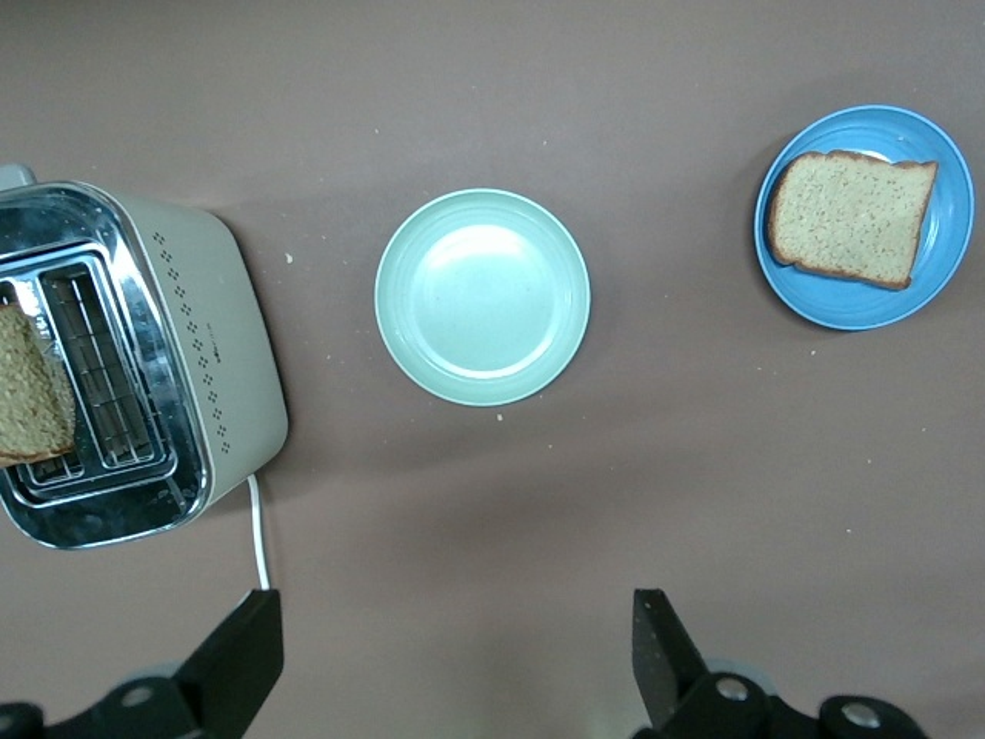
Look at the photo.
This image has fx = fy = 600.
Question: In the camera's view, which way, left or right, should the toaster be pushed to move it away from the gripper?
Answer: left

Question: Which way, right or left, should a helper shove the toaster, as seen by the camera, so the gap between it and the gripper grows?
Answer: left

